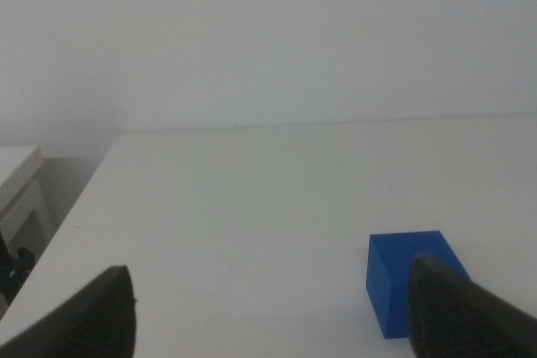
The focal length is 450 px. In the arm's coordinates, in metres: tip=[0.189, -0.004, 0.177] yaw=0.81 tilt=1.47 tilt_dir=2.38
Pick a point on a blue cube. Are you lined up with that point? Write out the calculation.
Blue cube: pixel (396, 249)
Going straight down, the gripper lands: below the picture
Gap right in the picture: about 0.084 m
Gap up in the picture: about 0.156 m
Picture right, in the arm's axes = (cos(yaw), sin(yaw)) = (cos(0.81), sin(0.81)) = (0.689, 0.724)
Picture up, in the arm's axes = (-sin(yaw), cos(yaw)) = (-0.724, 0.689)
Move = gap right * picture right + gap up * picture up = 0.084 * (0.689, 0.724) + 0.156 * (-0.724, 0.689) = (-0.055, 0.168) m
New position = tip + move = (0.189, -0.004) + (-0.055, 0.168) = (0.134, 0.164) m
Length of the move = sqrt((-0.055)^2 + 0.168^2) = 0.177 m
Lined up (within 0.02 m)? 0.177 >= 0.02, so no
